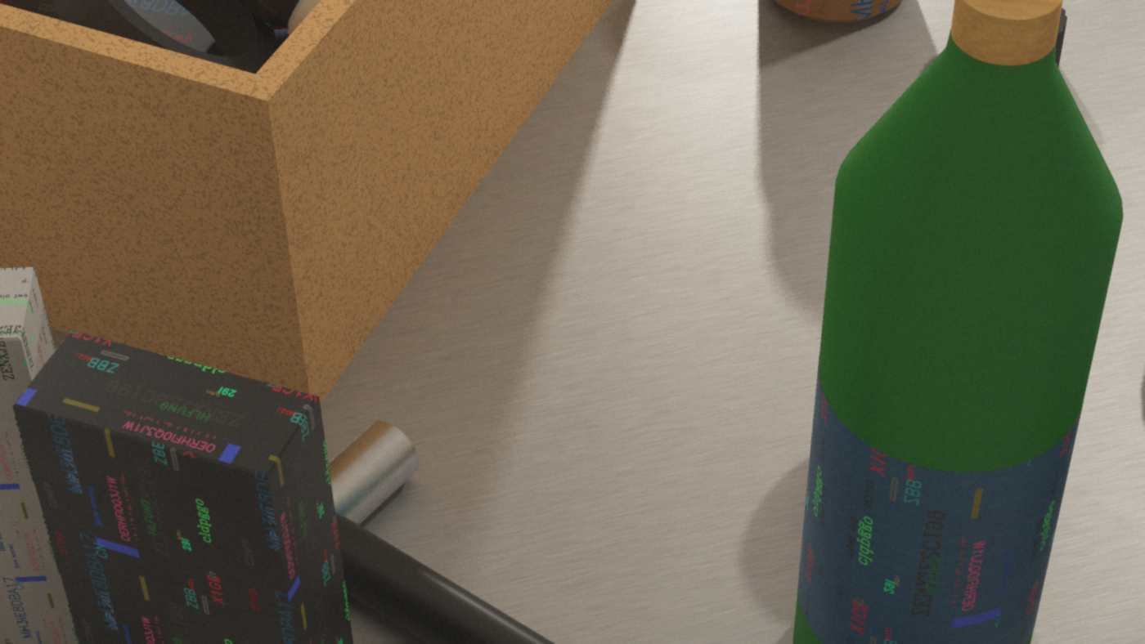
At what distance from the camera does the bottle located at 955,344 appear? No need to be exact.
About 650 mm
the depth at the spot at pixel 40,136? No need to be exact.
About 877 mm
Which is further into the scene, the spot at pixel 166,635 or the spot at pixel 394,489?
The spot at pixel 394,489
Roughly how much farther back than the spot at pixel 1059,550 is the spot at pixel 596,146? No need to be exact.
About 185 mm
